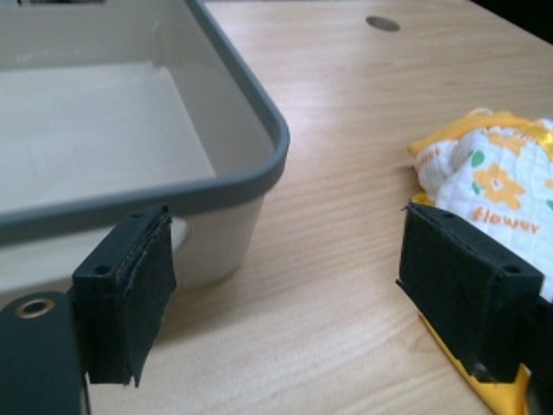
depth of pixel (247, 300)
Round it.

0.21 meters

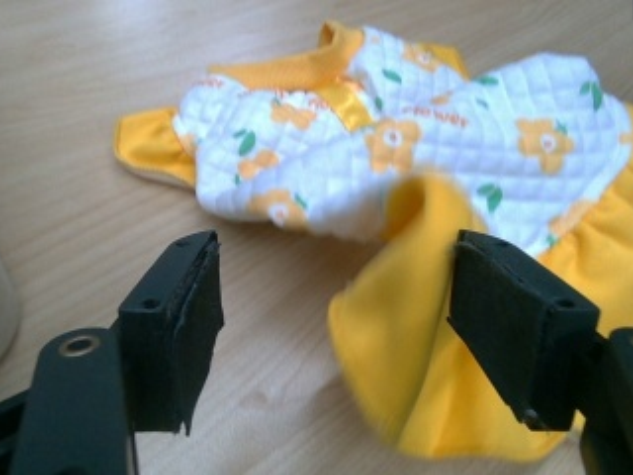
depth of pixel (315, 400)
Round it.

0.17 meters

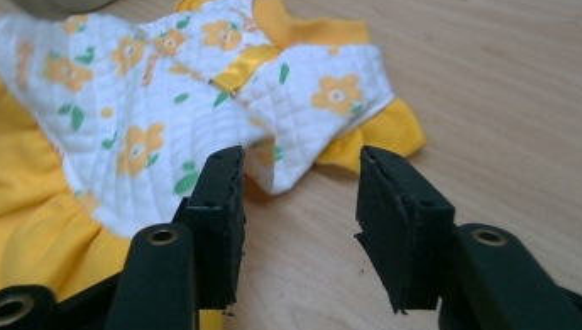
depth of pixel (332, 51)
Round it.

0.22 meters

